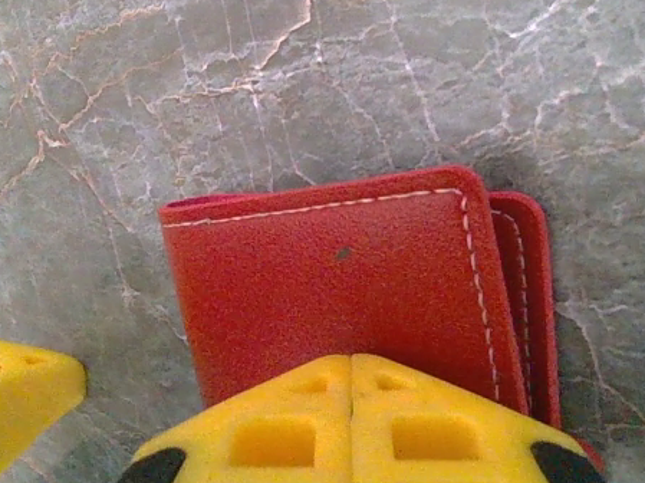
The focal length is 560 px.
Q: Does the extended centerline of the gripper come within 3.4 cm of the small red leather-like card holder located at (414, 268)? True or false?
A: True
